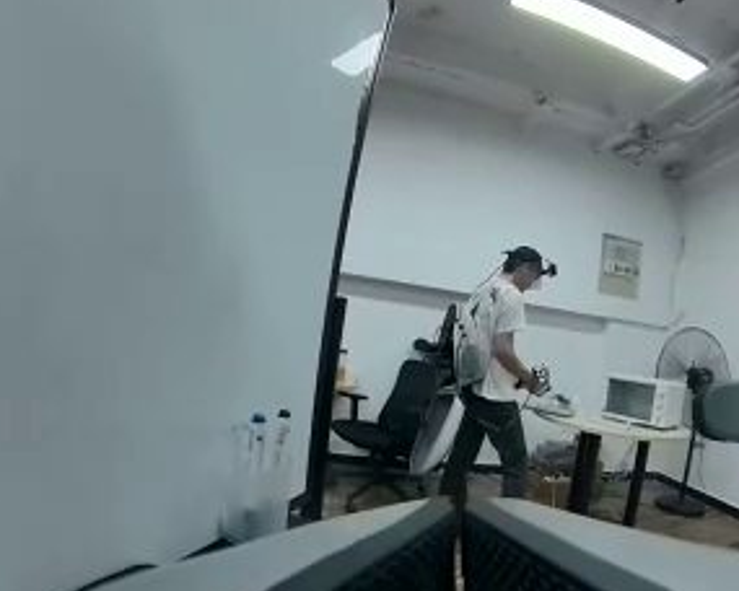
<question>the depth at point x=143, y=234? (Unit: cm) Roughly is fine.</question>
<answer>33</answer>
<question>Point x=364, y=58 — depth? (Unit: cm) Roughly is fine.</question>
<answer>62</answer>
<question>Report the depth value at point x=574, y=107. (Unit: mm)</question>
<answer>2781</answer>
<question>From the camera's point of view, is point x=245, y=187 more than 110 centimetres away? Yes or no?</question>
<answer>no</answer>
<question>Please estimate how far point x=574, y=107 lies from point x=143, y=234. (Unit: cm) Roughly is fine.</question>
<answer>343</answer>
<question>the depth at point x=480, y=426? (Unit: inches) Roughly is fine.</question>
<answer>76</answer>
